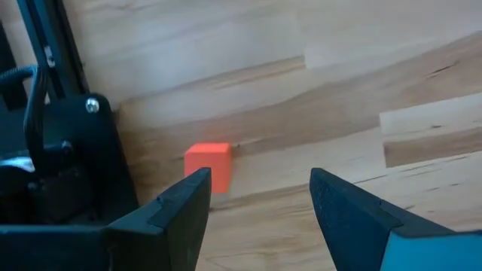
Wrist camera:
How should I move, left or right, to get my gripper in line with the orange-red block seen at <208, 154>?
left
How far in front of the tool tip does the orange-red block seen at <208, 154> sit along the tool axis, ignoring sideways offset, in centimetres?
5.8
